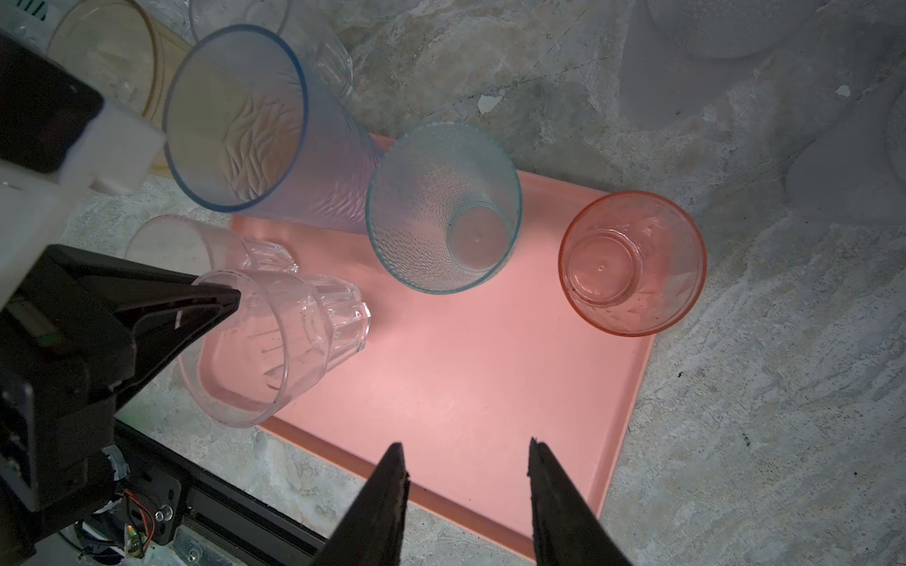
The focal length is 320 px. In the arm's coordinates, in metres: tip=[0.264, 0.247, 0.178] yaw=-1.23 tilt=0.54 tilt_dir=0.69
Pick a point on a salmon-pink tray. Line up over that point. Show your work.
Salmon-pink tray: at (482, 368)
Where the gripper would land: (503, 355)
Gap right in the picture ≈ -0.017 m
Gap up in the picture ≈ -0.011 m
Picture right, in the arm's axes = (cos(yaw), sin(yaw)) = (cos(-1.23), sin(-1.23)) = (0.334, -0.942)
Picture up, in the arm's axes = (-sin(yaw), cos(yaw)) = (0.942, 0.334)
Move = gap right × picture right + gap up × picture up = -0.017 × (0.334, -0.942) + (-0.011) × (0.942, 0.334) = (-0.016, 0.012) m
Goal = tip + move = (0.264, 0.247) + (-0.016, 0.012) = (0.248, 0.259) m
Length of the move = √((-0.016)² + 0.012²) = 0.02000 m
Lined up before moving (within 0.02 m)? 0.02000 ≥ 0.02, so no
